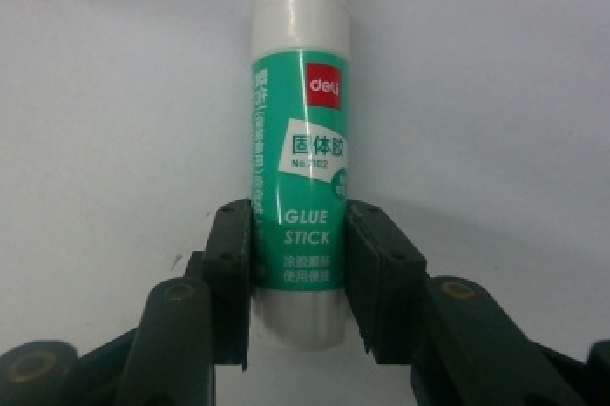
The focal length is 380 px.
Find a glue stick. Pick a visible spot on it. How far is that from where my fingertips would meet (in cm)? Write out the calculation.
Where the fingertips would meet: pixel (293, 237), depth ≈ 11.2 cm
Glue stick: pixel (298, 27), depth ≈ 7.6 cm
Forward = object depth - fingertip depth = 7.6 - 11.2 = -3.6 cm
Right of the fingertips ≈ -0.2 cm
Down from the fingertips ≈ -4.5 cm
Distance = √(forward² + right² + down²) = √((-3.6)² + (-0.2)² + (-4.5)²) = 5.8 cm
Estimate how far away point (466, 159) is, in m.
0.10
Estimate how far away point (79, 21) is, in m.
0.13
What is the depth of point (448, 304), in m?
0.06
